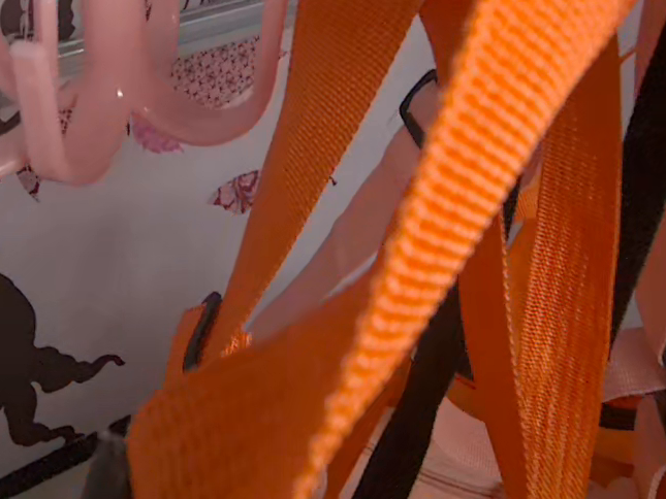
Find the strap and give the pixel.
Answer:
(419, 250)

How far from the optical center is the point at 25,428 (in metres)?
0.725

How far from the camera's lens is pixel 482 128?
0.076 m

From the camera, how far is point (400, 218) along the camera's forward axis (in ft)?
0.238

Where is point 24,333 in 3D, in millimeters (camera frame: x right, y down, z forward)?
(-305, 83, 668)

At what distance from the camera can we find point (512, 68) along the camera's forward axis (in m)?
0.077

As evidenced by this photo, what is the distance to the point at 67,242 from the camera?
0.652 meters

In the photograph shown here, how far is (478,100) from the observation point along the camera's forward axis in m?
0.074

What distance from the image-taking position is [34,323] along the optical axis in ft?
2.206

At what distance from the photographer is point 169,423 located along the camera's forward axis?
86 mm
